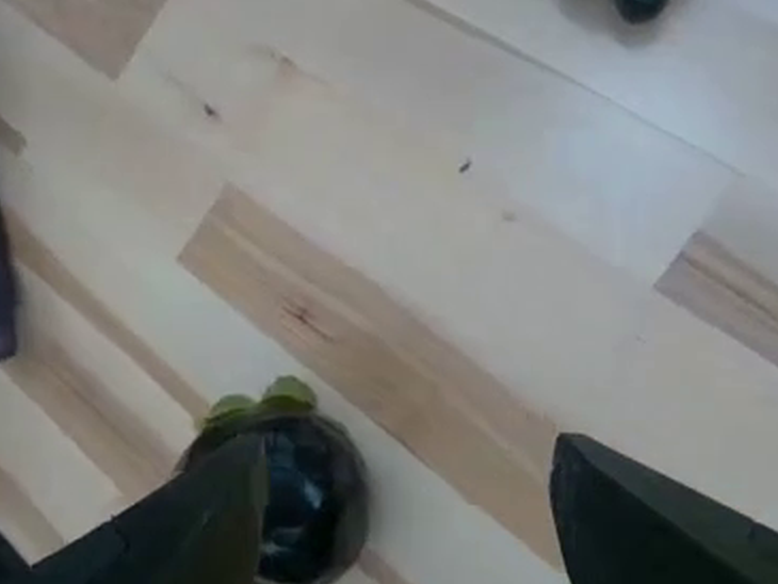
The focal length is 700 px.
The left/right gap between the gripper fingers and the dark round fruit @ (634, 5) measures 0.078 metres to the right.
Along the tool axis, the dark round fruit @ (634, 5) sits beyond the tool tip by 0.142 metres.
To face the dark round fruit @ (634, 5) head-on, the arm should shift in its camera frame up.
